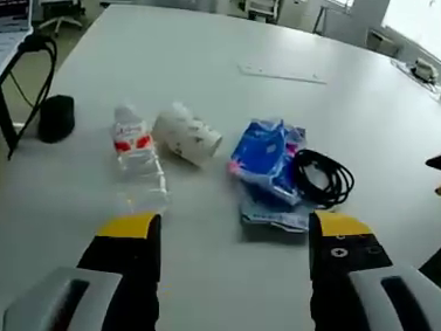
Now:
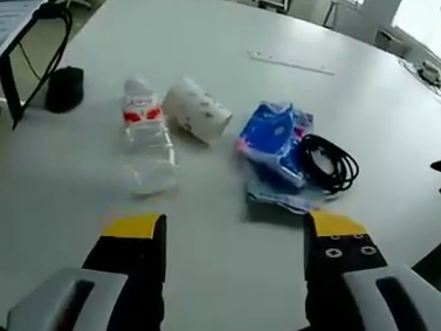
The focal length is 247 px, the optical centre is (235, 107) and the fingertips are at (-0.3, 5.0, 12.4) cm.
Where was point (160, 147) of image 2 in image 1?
[151, 176]
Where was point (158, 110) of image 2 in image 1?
[148, 137]
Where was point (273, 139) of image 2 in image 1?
[265, 158]
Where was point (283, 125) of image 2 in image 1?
[275, 143]
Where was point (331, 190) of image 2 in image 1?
[326, 204]
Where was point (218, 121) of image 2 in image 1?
[208, 144]
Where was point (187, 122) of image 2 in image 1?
[178, 147]
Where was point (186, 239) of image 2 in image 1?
[181, 259]
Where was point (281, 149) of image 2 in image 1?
[273, 168]
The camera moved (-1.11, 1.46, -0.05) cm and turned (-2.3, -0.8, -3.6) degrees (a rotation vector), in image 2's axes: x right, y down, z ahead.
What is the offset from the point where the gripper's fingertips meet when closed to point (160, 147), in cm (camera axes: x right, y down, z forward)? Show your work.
Same point in image 1: (151, 176)
Lens distortion: too large to triangulate
Depth ≈ 26.9 cm
Right of the camera ≈ -8.5 cm
Down from the camera ≈ 4.5 cm
From the fingertips = (right, down, depth) - fingertips = (-8.5, 4.5, 26.9) - (-0.3, 5.0, 12.4) = (-8.2, -0.5, 14.5) cm
Between the fingers? no
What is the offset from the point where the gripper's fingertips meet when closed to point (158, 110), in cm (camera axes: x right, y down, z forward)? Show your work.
Same point in image 1: (148, 137)
Lens distortion: too large to triangulate
Depth ≈ 28.6 cm
Right of the camera ≈ -9.2 cm
Down from the camera ≈ 0.3 cm
From the fingertips = (right, down, depth) - fingertips = (-9.2, 0.3, 28.6) - (-0.3, 5.0, 12.4) = (-8.9, -4.7, 16.2) cm
Between the fingers? no
